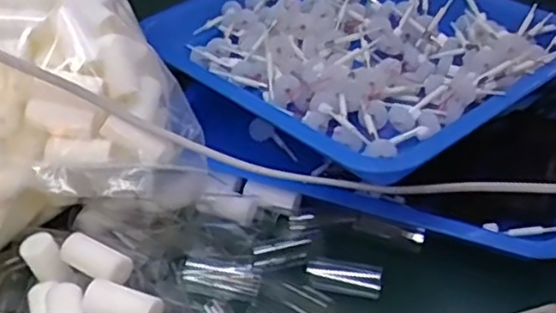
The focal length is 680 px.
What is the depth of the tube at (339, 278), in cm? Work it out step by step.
Edge pixels: (305, 272), (381, 283)
True size ≈ 5.1 cm
Apparent size = √((381 − 305)² + (283 − 272)²) = 77 px
Depth = focal length × true size / apparent size = 680 × 5.1 / 77 = 45.0 cm
